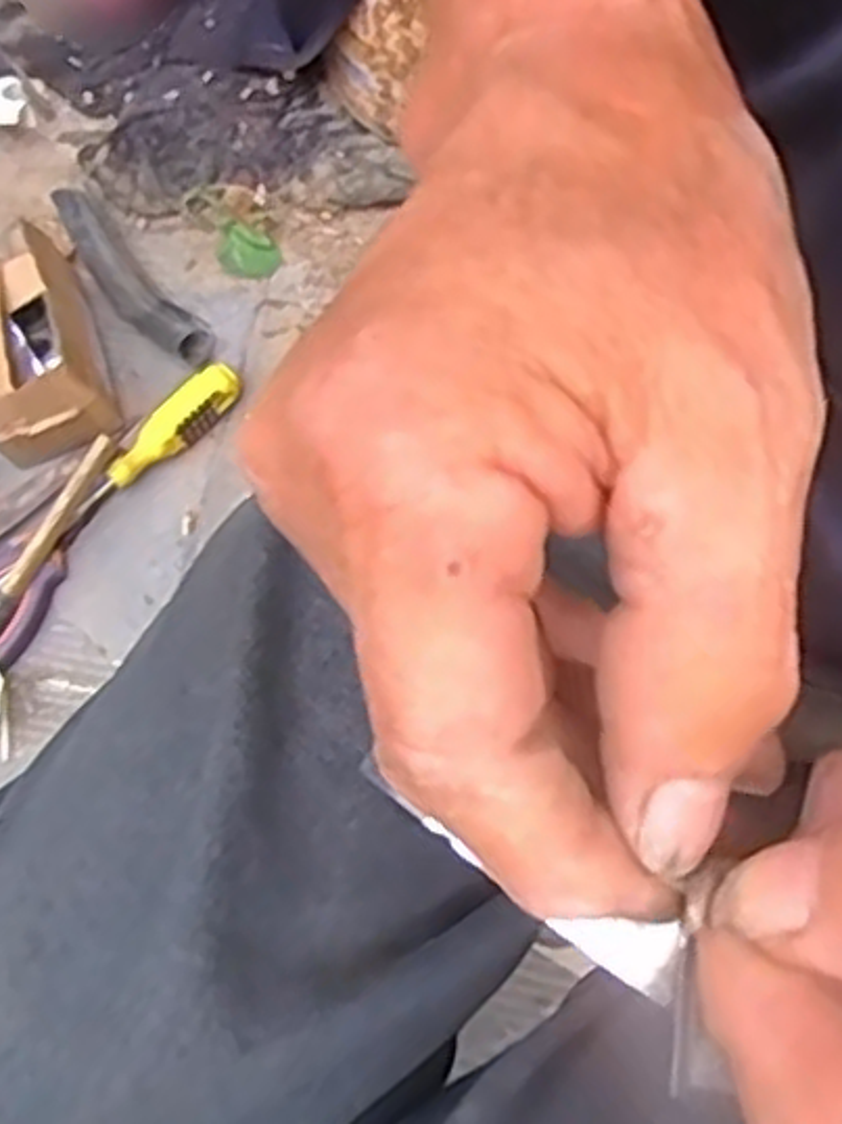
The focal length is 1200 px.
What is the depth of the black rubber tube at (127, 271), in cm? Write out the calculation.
Edges: (51, 192), (201, 365)
Actual size ≈ 16.4 cm
Size in pixels = √((201 − 51)² + (365 − 192)²) = 229 px
Distance from the camera = focal length × actual size / size in pixels = 1200 × 16.4 / 229 = 85.9 cm
